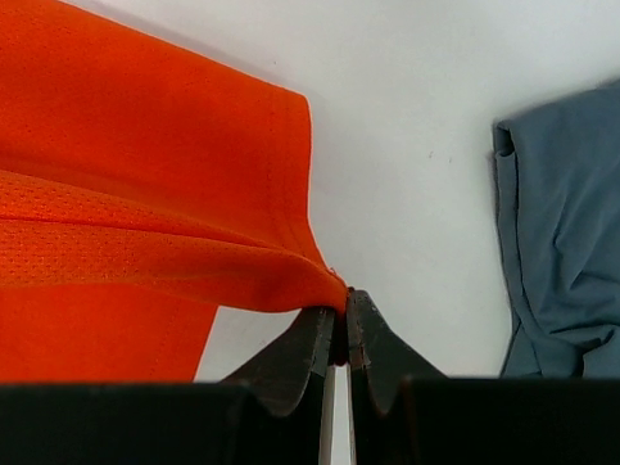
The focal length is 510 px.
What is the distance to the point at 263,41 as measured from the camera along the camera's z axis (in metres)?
0.20

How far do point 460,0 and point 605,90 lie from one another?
0.330 feet

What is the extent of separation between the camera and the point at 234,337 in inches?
9.41

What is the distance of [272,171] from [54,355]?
0.11 metres

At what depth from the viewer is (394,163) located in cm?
24.6

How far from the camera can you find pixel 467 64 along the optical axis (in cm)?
24.6

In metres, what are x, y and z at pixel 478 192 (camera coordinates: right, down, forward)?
(0.092, -0.022, 0.271)

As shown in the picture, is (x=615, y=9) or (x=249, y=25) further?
(x=615, y=9)

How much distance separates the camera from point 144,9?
0.610 feet

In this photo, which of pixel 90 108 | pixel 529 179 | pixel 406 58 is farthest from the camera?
pixel 529 179

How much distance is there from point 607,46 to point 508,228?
0.396 ft

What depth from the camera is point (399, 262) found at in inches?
10.41

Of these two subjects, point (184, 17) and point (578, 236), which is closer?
point (184, 17)

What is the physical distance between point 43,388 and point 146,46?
17.0 cm

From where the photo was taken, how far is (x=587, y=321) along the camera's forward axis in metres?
0.28

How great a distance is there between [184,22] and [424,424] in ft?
0.62

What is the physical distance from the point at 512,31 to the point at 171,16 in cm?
16.8

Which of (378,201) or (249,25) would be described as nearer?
(249,25)

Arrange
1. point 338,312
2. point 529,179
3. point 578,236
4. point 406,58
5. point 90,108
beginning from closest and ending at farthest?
point 338,312 → point 90,108 → point 406,58 → point 529,179 → point 578,236

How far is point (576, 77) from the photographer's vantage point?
0.905 ft

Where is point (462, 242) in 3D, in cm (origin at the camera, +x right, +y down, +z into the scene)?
(8.5, 0.5, 27.7)

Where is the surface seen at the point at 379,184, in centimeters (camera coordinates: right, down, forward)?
(3.4, -2.3, 24.6)

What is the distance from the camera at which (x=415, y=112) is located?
0.24 meters
